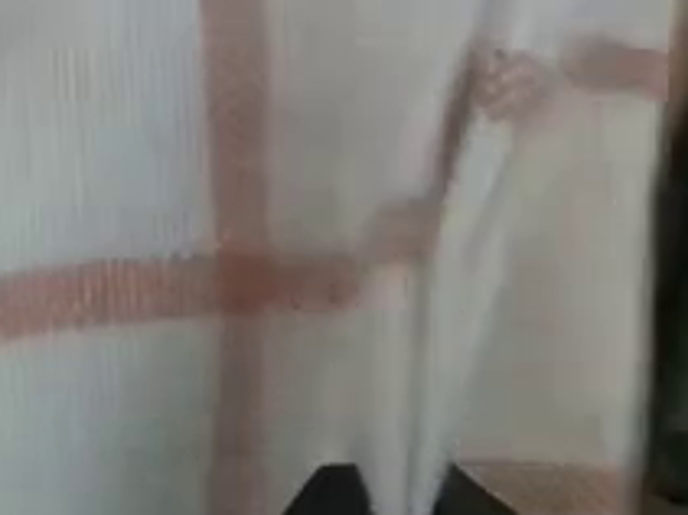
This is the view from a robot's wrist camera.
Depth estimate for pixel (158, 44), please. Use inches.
4.7 in
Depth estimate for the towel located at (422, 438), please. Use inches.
5.0 in
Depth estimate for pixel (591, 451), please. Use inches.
5.2 in
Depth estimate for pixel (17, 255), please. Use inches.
4.5 in
